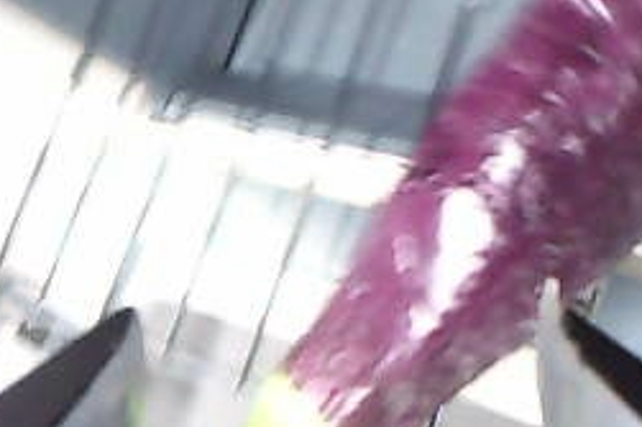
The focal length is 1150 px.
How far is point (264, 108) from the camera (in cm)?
31.7
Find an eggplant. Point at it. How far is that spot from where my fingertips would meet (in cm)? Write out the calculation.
Where the fingertips would meet: at (349, 334), depth ≈ 13.4 cm
Eggplant: at (558, 177), depth ≈ 17.6 cm
Ahead = object depth - fingertip depth = 17.6 - 13.4 = 4.2 cm
Right of the fingertips ≈ 3.2 cm
Down from the fingertips ≈ -1.6 cm
Total distance = √(ahead² + right² + down²) = √(4.2² + 3.2² + (-1.6)²) = 5.5 cm
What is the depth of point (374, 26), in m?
0.314
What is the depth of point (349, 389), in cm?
18.5
